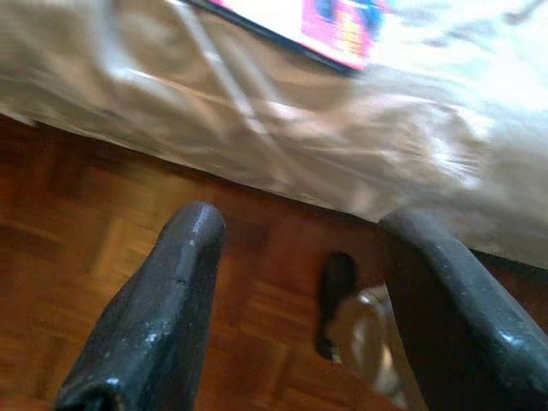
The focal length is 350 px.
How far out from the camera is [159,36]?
245mm

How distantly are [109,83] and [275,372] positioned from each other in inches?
25.51

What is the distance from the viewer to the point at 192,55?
24.8 centimetres

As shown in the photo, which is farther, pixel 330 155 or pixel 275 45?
pixel 330 155

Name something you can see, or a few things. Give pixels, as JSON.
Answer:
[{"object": "wooden floor", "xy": [77, 240]}]

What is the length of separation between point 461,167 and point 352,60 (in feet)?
0.41

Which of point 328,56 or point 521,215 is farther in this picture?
point 521,215

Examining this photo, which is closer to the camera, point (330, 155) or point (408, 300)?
point (408, 300)

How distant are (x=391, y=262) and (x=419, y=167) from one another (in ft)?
0.69

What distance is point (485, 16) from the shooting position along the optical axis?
10.12 inches

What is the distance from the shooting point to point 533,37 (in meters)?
0.26

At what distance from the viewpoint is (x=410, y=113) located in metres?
0.26

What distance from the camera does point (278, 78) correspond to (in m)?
0.25

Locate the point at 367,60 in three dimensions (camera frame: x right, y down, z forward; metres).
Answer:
(0.066, -0.104, 0.246)

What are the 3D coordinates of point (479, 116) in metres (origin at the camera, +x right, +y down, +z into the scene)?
(0.155, -0.067, 0.259)

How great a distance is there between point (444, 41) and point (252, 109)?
15.2 cm

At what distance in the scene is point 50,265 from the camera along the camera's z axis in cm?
81.1

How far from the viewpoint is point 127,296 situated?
0.06 metres
